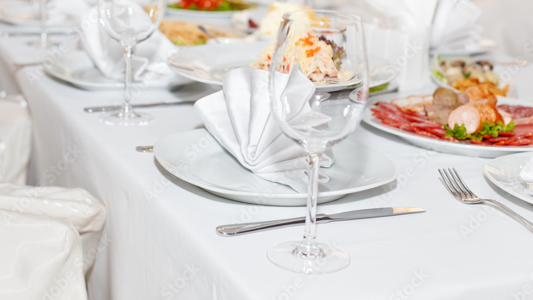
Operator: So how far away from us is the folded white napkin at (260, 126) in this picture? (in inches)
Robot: approximately 42.9 inches
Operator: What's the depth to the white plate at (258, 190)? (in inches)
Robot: approximately 41.3 inches
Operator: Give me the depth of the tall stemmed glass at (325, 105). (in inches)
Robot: approximately 36.7 inches
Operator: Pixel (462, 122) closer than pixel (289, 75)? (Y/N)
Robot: N
